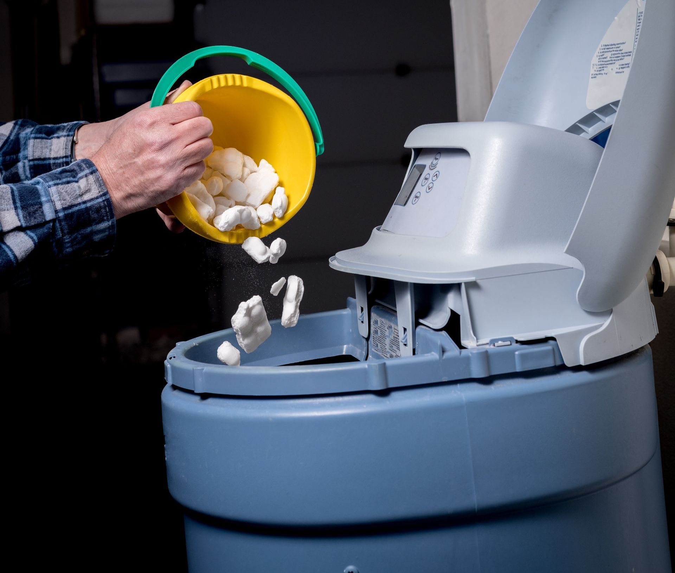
I need the width of the yellow bucket at <252, 131>. Tell me briefly. -> In reality, the yellow bucket at <252, 131> is 175 millimetres wide.
